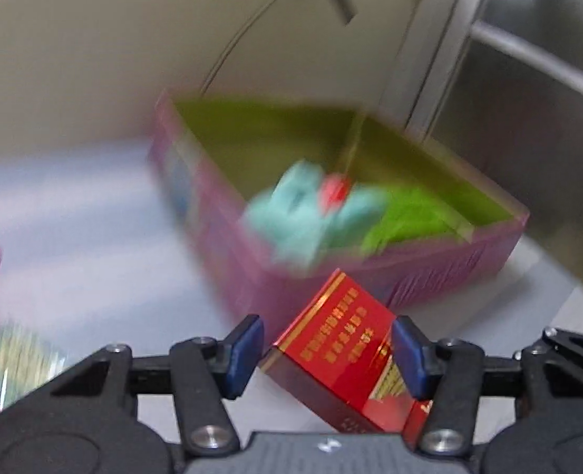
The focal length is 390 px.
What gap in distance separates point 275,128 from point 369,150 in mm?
132

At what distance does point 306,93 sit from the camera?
21.76 inches

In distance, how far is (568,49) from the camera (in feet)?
1.439

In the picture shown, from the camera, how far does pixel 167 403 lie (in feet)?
0.749

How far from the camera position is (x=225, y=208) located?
255mm

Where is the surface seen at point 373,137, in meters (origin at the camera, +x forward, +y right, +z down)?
(0.507, 0.108, -0.133)

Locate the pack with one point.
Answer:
[337, 347]

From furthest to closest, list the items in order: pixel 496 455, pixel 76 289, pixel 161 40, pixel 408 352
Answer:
pixel 161 40, pixel 76 289, pixel 408 352, pixel 496 455

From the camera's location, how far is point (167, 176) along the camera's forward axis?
1.181ft

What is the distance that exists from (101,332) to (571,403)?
287 millimetres

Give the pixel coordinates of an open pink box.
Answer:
(316, 263)

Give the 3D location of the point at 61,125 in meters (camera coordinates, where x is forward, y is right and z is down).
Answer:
(0.328, -0.228, -0.107)

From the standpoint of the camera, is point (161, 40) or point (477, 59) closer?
point (161, 40)

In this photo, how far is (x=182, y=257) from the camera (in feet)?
1.114

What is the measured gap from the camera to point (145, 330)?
279mm

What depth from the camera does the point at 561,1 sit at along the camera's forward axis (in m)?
0.416

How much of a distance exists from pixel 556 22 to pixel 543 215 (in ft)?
1.045

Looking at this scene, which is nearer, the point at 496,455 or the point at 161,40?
the point at 496,455

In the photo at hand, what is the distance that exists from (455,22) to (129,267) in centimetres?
60.8
